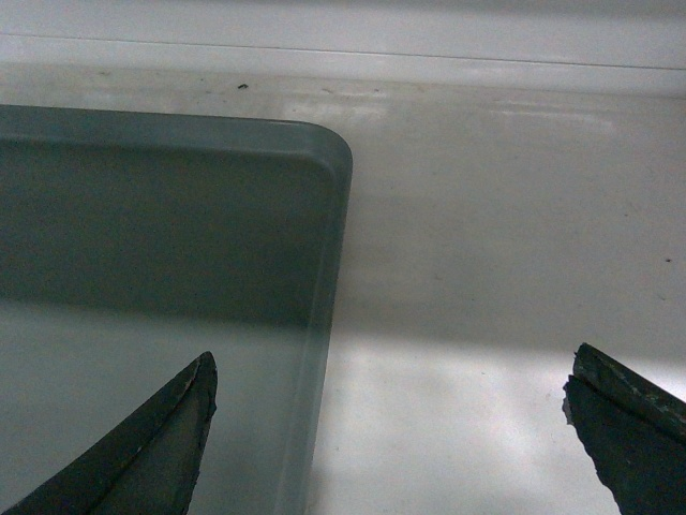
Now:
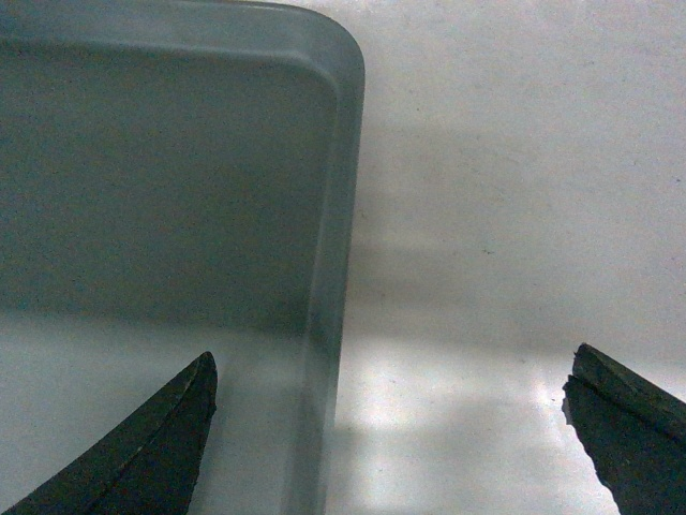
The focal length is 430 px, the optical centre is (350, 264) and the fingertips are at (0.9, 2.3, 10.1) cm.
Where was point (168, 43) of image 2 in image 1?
[219, 146]
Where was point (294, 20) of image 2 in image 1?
[306, 131]
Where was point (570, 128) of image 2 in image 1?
[500, 198]
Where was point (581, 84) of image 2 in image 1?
[509, 170]
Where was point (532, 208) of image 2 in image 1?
[470, 250]
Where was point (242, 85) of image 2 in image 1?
[268, 174]
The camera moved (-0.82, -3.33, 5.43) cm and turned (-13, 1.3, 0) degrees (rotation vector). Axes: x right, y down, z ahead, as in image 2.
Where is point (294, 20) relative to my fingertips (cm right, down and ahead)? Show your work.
Match in image 1: (306, 131)
Lens distortion: small
Corrected for the turn = (306, 131) rotated by (13, -1.3, 0) degrees = (291, 13)
Shift in y = 13 - 20 = -7 px, too small to triangulate
Depth ~ 15.9 cm
Right of the camera = (x - centre x) * depth / focal length = (294 - 350) * 15.9 / 430 = -2.1 cm
Down from the camera = (y - centre y) * depth / focal length = (20 - 264) * 15.9 / 430 = -9.0 cm
From the fingertips = (right, down, depth) - fingertips = (-2.1, -9.0, 15.9) - (0.9, 2.3, 10.1) = (-3.0, -11.3, 5.8) cm
Between the fingers? no
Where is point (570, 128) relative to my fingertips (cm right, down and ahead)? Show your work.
Match in image 1: (500, 198)
Lens distortion: small
Corrected for the turn = (500, 198) rotated by (13, -1.3, 0) degrees = (498, 94)
Shift in x = 498 - 570 = -72 px
Pixels from centre = 498 - 350 = 148 px
Depth = (focal length * move right - pixels from centre * move ahead) / shift = (430 * (-0.82) - 148 * 5.43) / (-72) = (-352.6 - 803.64) / (-72) = -1156.24 / (-72) = 16.1 cm
Right of the camera = (x - centre x) * depth / focal length = (570 - 350) * 16.1 / 430 = 8.2 cm
Down from the camera = (y - centre y) * depth / focal length = (128 - 264) * 16.1 / 430 = -5.1 cm
From the fingertips = (right, down, depth) - fingertips = (8.2, -5.1, 16.1) - (0.9, 2.3, 10.1) = (7.3, -7.4, 6.0) cm
Between the fingers? no
